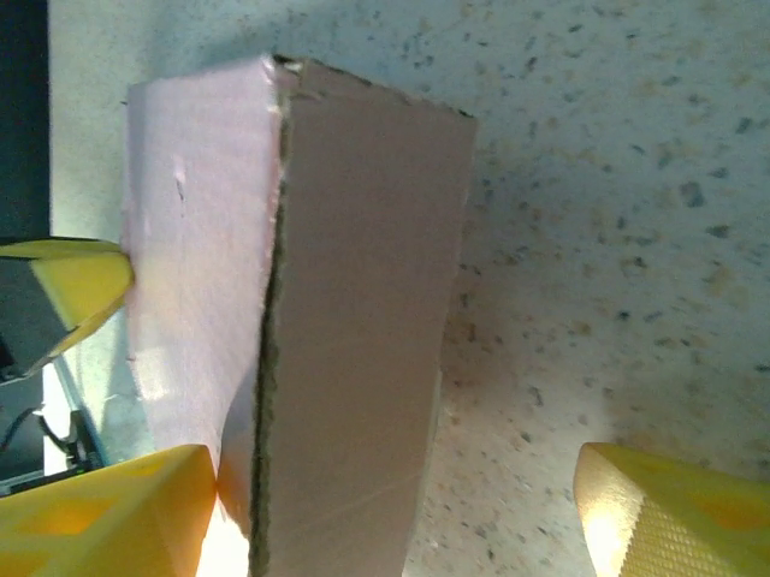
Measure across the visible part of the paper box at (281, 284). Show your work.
Real span: about 7.5 cm
Opposite edges: (250, 552), (308, 61)
Apparent span = sqrt((308 - 250)^2 + (552 - 61)^2) = 494 px
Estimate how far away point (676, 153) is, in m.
0.08
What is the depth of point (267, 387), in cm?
7.0
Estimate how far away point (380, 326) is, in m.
0.08
